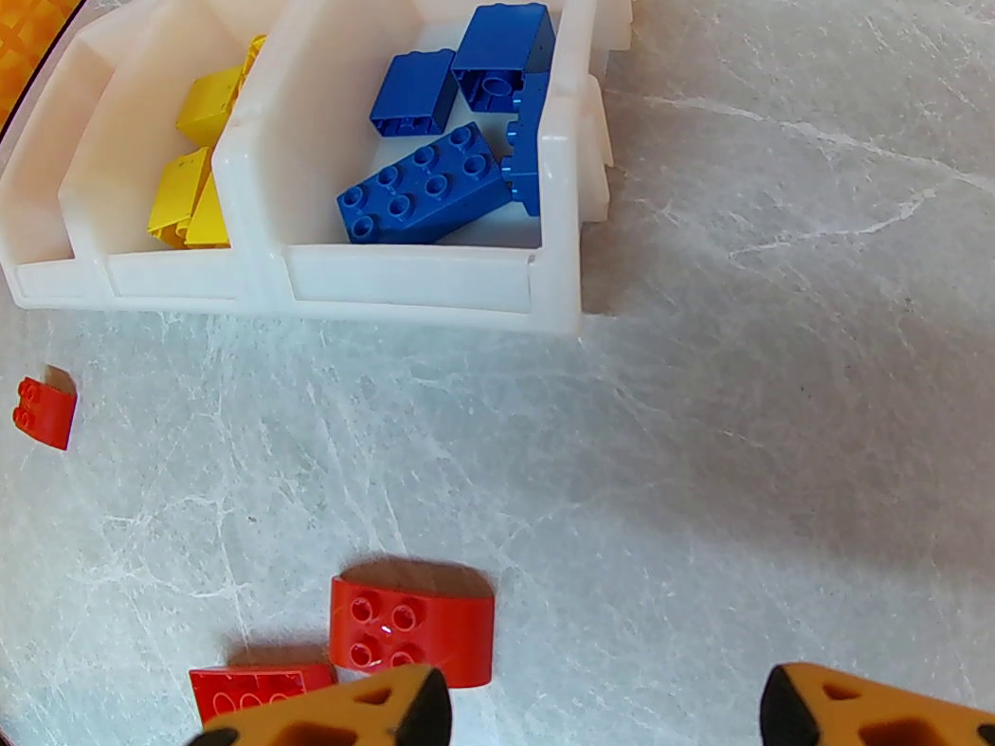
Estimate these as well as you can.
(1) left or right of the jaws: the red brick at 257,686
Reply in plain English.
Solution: To line up with the red brick at 257,686, the gripper must shift left.
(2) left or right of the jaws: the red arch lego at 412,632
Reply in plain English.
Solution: To line up with the red arch lego at 412,632, the gripper must shift left.
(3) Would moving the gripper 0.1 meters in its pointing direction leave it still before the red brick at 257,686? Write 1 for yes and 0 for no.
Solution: 0
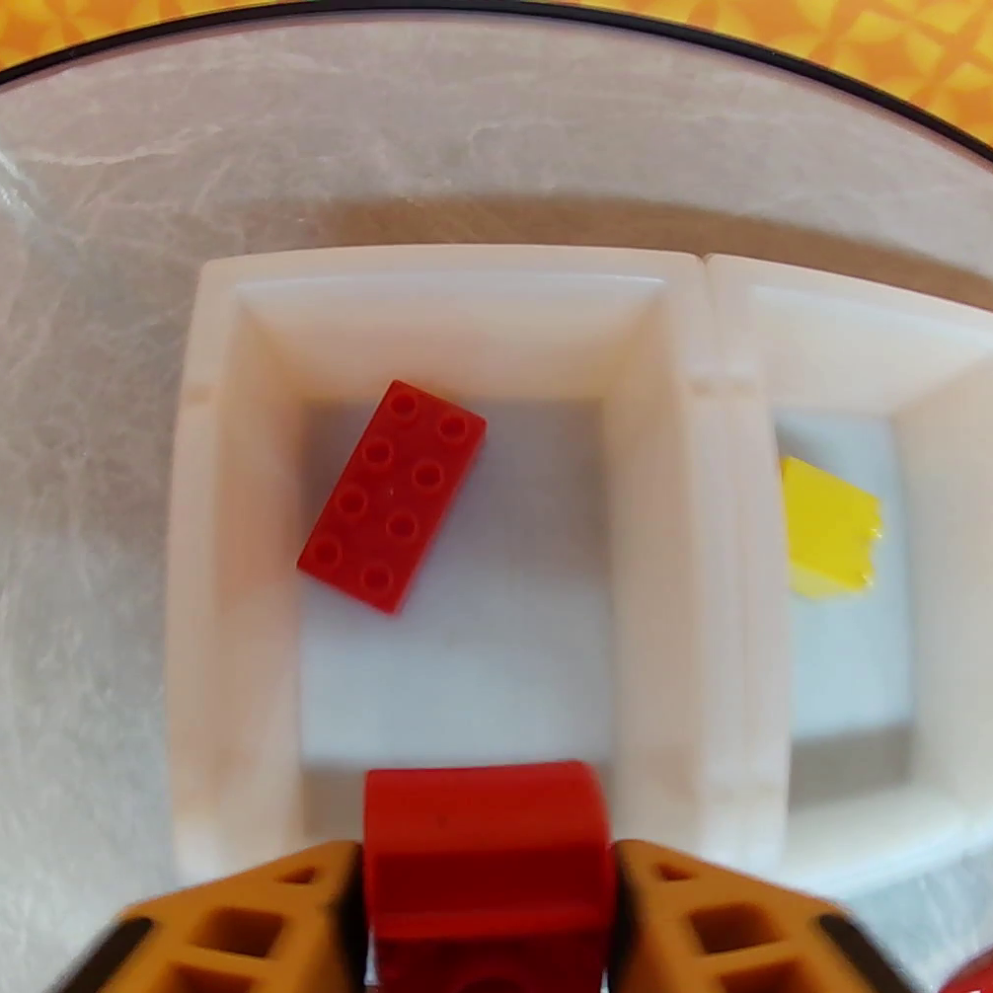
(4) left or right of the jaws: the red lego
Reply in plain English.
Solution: To line up with the red lego, the gripper must shift left.
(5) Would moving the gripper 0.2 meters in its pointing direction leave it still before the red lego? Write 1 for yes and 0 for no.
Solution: 0
